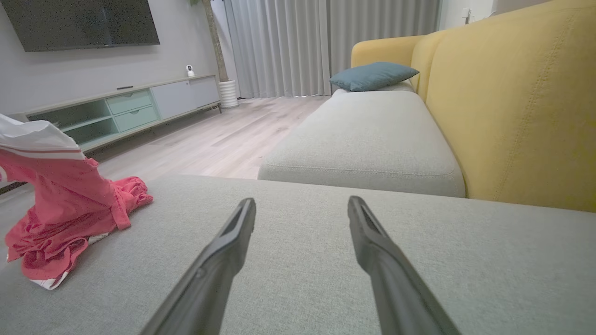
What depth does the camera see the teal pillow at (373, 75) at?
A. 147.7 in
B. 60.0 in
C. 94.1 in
B.
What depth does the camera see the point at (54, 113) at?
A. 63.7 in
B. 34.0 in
A.
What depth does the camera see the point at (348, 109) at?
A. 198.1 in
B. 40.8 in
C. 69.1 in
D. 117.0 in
B.
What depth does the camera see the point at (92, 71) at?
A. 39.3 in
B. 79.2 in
B.
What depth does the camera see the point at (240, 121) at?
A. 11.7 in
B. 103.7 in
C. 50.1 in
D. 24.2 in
B.
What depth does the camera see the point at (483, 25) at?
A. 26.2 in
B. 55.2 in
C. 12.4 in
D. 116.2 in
A.
